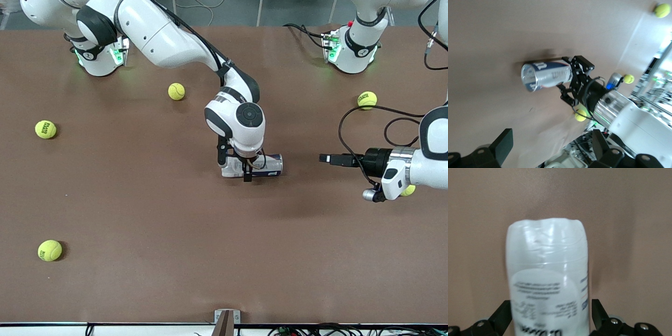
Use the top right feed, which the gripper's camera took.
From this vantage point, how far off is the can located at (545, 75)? It's about 352 millimetres away.
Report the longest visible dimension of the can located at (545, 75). Maybe 149 millimetres.
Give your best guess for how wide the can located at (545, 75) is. About 69 millimetres across.
